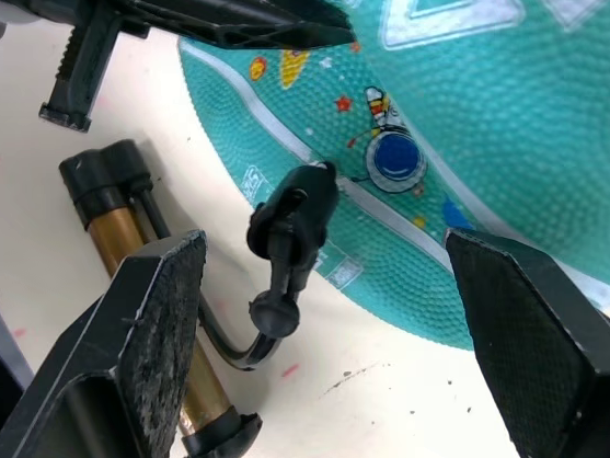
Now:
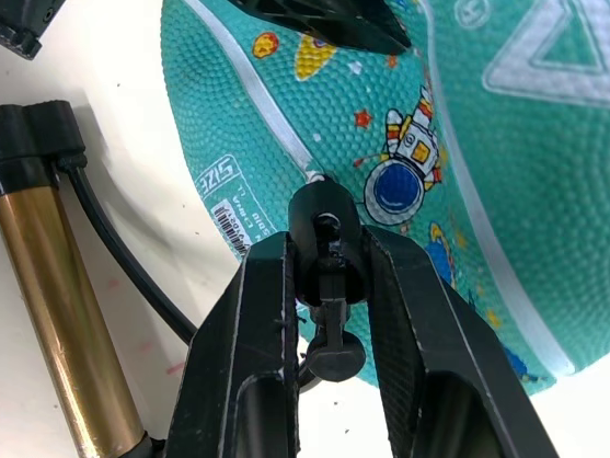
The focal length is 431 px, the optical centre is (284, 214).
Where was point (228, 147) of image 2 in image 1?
[249, 159]
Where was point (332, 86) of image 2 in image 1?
[311, 84]
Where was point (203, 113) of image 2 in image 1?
[226, 138]
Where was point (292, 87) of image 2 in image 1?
[281, 95]
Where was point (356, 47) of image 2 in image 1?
[323, 45]
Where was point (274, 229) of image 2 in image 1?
hidden
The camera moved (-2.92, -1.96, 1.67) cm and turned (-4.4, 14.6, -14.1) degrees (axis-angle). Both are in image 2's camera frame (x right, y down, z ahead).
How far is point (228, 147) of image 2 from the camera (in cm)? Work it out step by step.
Same point in image 1: (249, 159)
Lens distortion: small
Without the rotation = (249, 159) rotated by (4.4, -14.6, 14.1) degrees = (153, 100)
Shift in x = 153 - 228 = -75 px
Pixels from centre = 153 - 284 = -131 px
Depth = (focal length * move right - pixels from centre * move ahead) / shift = (431 * (-2.92) - (-131) * 1.67) / (-75) = (-1258.52 - (-218.77)) / (-75) = -1039.75 / (-75) = 13.9 cm
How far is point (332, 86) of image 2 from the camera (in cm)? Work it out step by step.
Same point in image 1: (311, 84)
Lens distortion: small
Without the rotation = (311, 84) rotated by (4.4, -14.6, 14.1) degrees = (237, 43)
Shift in x = 237 - 332 = -95 px
Pixels from centre = 237 - 284 = -47 px
Depth = (focal length * move right - pixels from centre * move ahead) / shift = (431 * (-2.92) - (-47) * 1.67) / (-95) = (-1258.52 - (-78.49)) / (-95) = -1180.03 / (-95) = 12.4 cm
